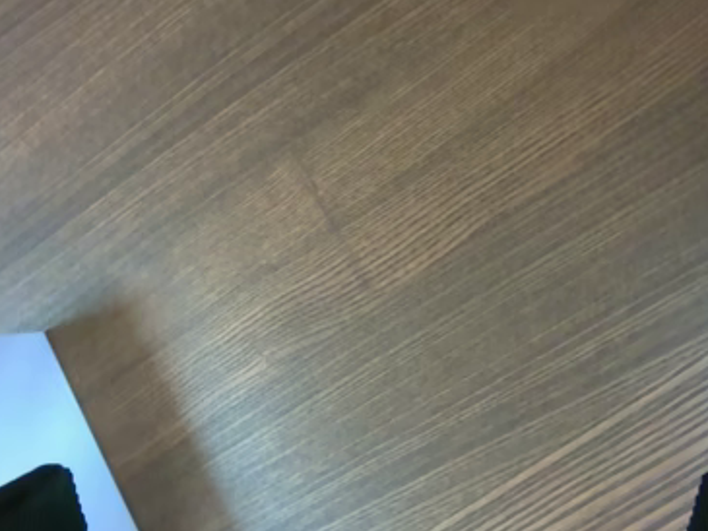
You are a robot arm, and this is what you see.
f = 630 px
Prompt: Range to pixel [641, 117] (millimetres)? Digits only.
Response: 329

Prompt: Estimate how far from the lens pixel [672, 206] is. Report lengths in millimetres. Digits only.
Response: 323

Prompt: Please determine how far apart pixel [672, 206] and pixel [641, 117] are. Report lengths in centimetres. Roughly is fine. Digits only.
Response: 5

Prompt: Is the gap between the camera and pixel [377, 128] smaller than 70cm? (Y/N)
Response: Y

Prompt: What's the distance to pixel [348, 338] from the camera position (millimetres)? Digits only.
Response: 358

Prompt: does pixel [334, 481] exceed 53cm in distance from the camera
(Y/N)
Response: N

